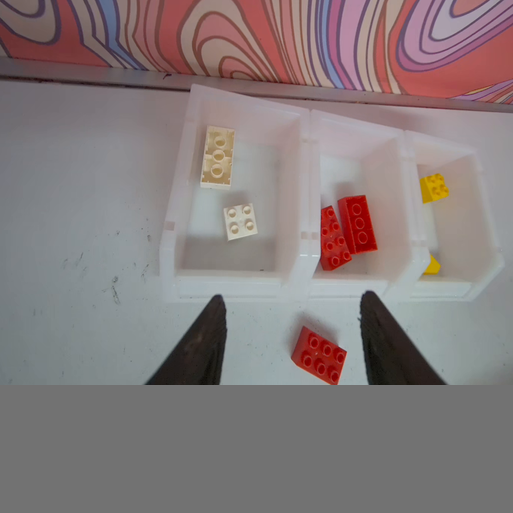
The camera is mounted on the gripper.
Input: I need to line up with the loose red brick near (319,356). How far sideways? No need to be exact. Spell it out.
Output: Right: thirty millimetres.
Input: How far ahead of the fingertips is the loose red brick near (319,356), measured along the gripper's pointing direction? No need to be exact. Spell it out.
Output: Eighty-six millimetres.
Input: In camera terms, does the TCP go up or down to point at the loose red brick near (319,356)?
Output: Down.
